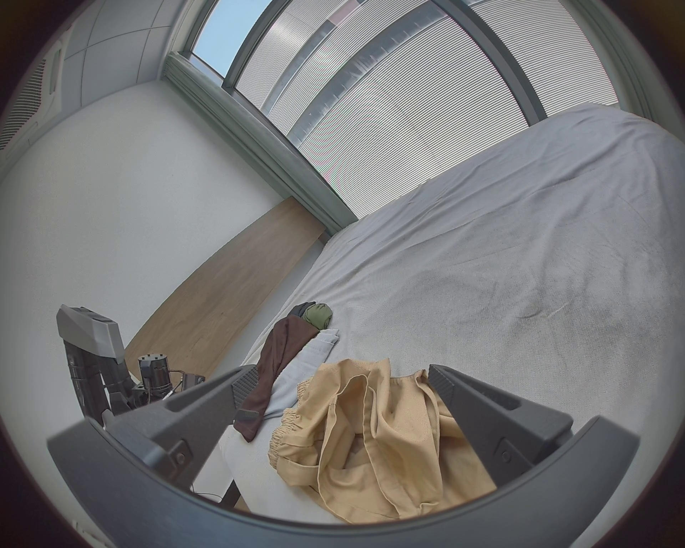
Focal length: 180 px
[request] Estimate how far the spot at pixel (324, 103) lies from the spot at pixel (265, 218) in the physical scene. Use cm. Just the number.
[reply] 86.0
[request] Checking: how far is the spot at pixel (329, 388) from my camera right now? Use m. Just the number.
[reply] 0.271
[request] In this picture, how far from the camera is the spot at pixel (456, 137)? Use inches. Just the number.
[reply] 31.5
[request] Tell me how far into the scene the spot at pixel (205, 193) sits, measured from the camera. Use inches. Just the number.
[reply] 38.5
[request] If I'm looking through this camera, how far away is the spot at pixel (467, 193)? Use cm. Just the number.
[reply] 51.6
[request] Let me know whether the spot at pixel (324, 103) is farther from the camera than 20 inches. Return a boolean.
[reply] true
